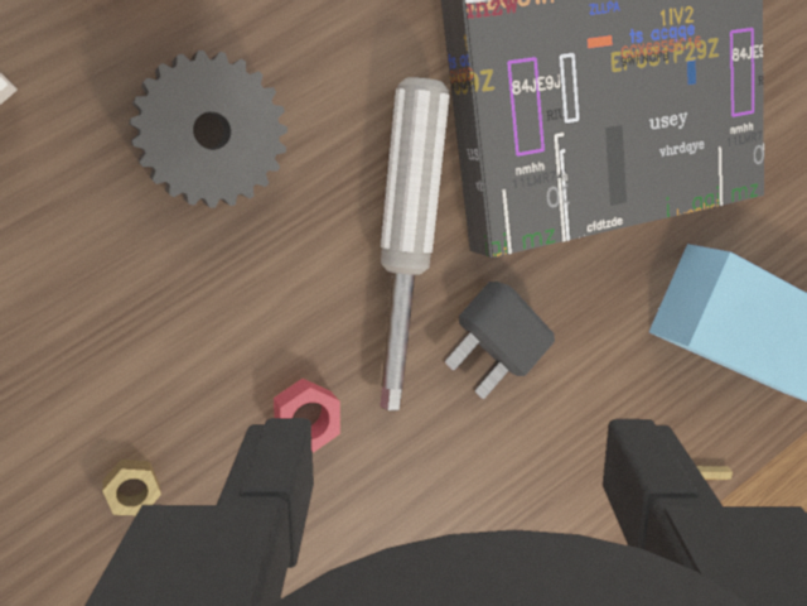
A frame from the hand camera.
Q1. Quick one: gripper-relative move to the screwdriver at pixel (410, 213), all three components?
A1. It's 0.9 centimetres left, 1.1 centimetres up and 16.9 centimetres forward.

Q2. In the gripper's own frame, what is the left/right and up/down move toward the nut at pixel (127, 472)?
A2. About 12.1 centimetres left and 8.4 centimetres down.

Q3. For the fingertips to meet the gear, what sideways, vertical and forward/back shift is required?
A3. You'd move 7.3 centimetres left, 5.0 centimetres up and 15.1 centimetres forward.

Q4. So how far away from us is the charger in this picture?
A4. It's 33.7 centimetres away.

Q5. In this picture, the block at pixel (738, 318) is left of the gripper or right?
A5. Right for the block at pixel (738, 318).

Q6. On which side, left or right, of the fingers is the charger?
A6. Right, that's it.

